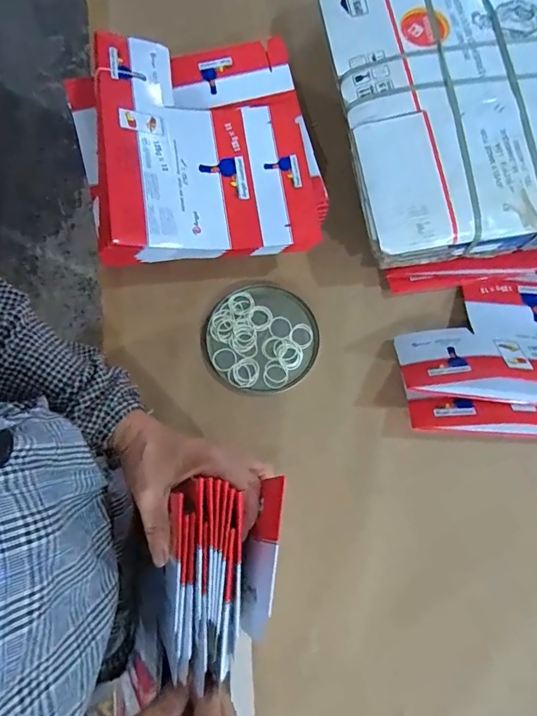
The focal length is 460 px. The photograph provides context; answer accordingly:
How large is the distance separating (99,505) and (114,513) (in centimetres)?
6.2

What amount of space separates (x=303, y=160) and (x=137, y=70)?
0.29 meters

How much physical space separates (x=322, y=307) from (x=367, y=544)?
34.8cm

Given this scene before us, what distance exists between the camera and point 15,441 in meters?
0.25

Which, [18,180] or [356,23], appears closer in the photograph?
[356,23]

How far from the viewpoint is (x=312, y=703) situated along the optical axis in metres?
0.62

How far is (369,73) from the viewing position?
2.322 ft

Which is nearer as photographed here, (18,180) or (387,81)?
(387,81)

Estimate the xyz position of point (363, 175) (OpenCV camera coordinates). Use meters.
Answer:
(0.139, -0.269, 0.671)

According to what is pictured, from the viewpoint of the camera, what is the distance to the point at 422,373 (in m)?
0.64

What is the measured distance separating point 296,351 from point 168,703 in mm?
466

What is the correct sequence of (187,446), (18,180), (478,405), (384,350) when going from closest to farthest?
(187,446) → (478,405) → (384,350) → (18,180)

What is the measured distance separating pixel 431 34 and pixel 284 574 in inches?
33.06

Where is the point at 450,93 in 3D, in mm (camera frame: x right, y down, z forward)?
(270, -392, 676)

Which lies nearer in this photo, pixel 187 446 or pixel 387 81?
pixel 187 446

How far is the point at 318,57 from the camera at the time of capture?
815mm

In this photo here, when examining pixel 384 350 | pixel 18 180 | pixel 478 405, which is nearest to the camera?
pixel 478 405

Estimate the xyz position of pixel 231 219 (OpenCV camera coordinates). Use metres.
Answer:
(-0.054, -0.204, 0.668)

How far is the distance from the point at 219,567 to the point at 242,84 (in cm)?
73.1

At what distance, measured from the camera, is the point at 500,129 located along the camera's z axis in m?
0.66

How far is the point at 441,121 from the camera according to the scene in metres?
0.67

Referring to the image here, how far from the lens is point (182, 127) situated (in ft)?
2.29

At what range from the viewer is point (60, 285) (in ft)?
5.00
